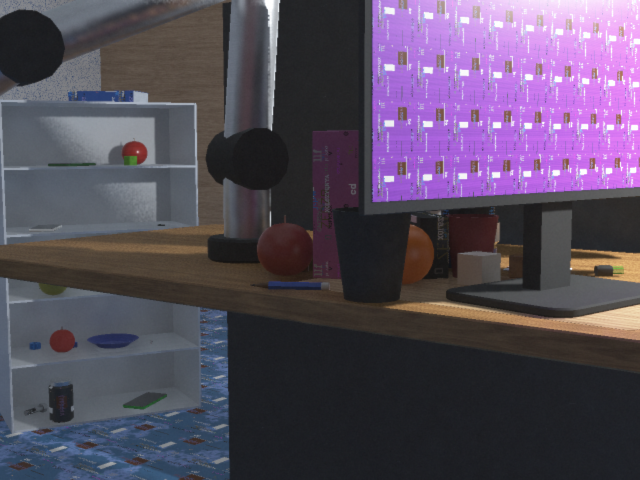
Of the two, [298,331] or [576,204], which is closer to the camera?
[576,204]

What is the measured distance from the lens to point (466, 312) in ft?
3.099

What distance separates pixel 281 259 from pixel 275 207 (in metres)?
0.797

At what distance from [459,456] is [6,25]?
3.637 feet

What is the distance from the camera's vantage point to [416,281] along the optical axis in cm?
112.6

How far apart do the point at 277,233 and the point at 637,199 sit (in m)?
0.644

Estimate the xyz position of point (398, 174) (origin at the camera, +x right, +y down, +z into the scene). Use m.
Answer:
(0.073, -0.061, 0.852)

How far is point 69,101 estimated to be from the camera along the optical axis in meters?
2.594

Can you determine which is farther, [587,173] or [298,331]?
[298,331]

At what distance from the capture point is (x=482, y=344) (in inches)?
35.56

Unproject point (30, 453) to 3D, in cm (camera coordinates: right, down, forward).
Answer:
(-76.6, 56.5, 243.3)

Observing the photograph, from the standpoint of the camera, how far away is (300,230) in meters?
1.199

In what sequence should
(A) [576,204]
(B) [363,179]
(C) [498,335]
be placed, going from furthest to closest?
(A) [576,204], (C) [498,335], (B) [363,179]

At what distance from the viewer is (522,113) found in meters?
0.959

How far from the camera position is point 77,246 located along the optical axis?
1585 millimetres

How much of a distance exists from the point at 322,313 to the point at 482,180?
23.7 centimetres

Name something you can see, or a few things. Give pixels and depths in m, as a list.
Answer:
- block (478,267): 1.113 m

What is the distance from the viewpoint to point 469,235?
1.164m
